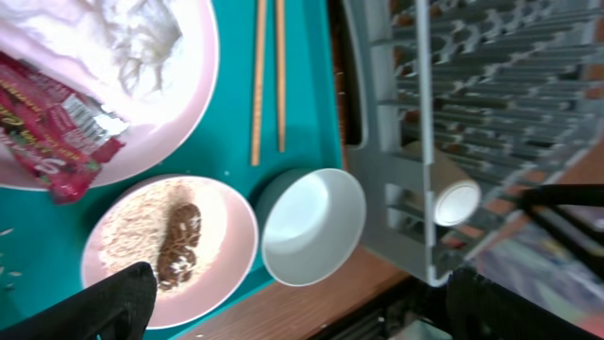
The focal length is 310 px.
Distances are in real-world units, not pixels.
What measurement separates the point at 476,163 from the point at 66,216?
1.605 feet

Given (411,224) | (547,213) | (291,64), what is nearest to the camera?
(547,213)

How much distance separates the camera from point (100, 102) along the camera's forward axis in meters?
0.204

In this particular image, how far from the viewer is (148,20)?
20.5 centimetres

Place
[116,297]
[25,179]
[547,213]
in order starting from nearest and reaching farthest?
[116,297] → [25,179] → [547,213]

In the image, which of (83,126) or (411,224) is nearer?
(83,126)

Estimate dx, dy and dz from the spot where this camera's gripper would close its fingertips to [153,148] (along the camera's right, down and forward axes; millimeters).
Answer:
(-109, -50, 129)

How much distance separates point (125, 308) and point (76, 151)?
0.145 m

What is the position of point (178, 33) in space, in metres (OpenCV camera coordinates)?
(-0.088, -0.097, 0.214)

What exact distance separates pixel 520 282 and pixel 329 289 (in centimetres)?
79.2

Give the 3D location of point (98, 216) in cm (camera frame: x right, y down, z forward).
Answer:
(-15.2, 3.4, 22.5)

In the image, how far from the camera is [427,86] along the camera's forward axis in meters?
0.243

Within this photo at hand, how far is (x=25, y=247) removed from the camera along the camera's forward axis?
206mm

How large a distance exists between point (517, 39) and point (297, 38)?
1.167 feet

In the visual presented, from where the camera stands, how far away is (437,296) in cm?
46.1

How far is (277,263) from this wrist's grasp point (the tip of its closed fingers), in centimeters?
22.4

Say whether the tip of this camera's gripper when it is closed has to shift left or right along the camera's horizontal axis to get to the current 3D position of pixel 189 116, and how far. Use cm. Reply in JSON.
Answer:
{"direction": "left", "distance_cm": 8.4}

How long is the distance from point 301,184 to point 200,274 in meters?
0.126

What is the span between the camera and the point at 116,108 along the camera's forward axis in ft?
0.689

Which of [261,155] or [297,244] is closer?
[261,155]

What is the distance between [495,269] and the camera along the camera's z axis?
3.082ft

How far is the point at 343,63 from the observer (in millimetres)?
307

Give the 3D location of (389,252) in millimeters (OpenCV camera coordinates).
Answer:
(104, 99, 371)

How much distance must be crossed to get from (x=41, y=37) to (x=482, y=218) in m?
0.493

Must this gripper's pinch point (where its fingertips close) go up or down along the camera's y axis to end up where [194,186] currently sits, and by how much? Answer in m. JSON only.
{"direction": "up", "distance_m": 0.021}

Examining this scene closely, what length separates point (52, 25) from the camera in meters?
0.181

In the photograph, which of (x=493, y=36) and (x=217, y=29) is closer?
(x=217, y=29)
